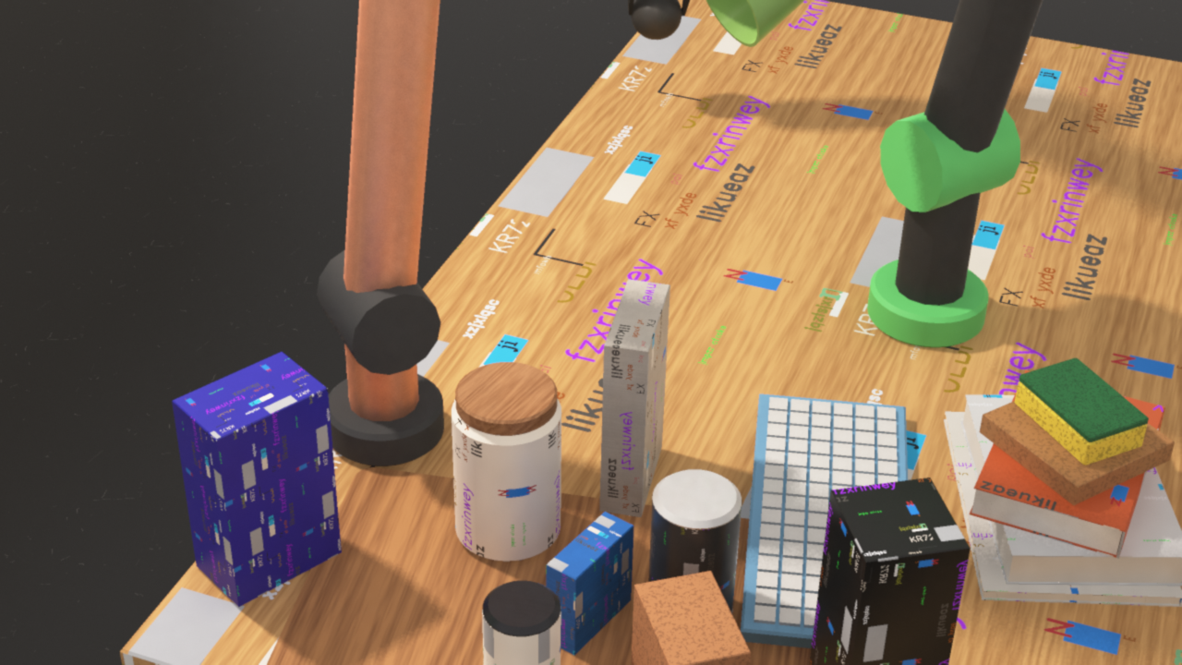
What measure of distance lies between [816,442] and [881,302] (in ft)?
0.698

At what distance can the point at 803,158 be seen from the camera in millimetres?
1980

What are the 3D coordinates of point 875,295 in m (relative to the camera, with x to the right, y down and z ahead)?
(0.271, -0.036, 1.703)

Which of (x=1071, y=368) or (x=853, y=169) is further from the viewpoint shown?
(x=853, y=169)

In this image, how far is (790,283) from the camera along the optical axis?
1.776 m

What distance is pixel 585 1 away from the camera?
14.622 ft

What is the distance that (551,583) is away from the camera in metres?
1.326

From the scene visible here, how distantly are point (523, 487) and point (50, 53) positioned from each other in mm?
3135

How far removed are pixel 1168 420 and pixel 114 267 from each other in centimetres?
233.8

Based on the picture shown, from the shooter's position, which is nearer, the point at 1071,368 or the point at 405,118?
the point at 405,118

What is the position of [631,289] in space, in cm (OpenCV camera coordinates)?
(3.3, -3.5, 145.3)

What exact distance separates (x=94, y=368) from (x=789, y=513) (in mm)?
2004

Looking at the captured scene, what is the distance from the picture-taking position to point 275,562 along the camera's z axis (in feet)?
4.569

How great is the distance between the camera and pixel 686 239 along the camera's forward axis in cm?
183.8

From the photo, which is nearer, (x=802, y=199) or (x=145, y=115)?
(x=802, y=199)

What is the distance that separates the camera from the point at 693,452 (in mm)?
1556

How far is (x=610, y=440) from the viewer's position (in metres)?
1.441

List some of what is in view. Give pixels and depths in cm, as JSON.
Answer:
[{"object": "jar", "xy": [507, 461], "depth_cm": 136.9}, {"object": "ball", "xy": [657, 18], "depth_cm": 196.4}]
